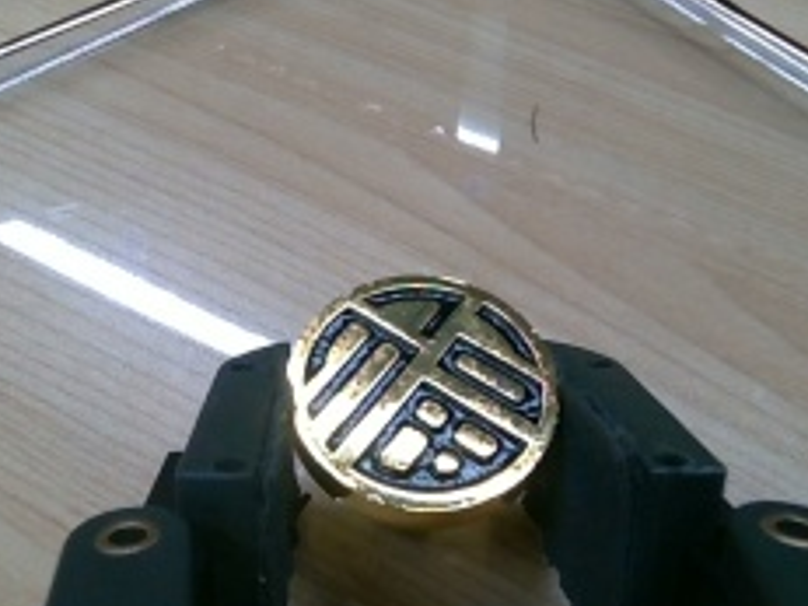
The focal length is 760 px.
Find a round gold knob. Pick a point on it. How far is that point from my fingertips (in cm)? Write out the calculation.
Where the fingertips would meet: pixel (408, 394), depth ~ 11.2 cm
Round gold knob: pixel (417, 362), depth ~ 8.8 cm
Ahead = object depth - fingertip depth = 8.8 - 11.2 = -2.4 cm
Right of the fingertips ~ -0.1 cm
Down from the fingertips ~ -0.5 cm
Straight-line distance = sqrt(ahead**2 + right**2 + down**2) = sqrt((-2.4)**2 + (-0.1)**2 + (-0.5)**2) = 2.5 cm
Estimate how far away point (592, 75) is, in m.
0.169
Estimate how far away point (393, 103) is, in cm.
16.3
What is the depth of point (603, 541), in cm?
7.5
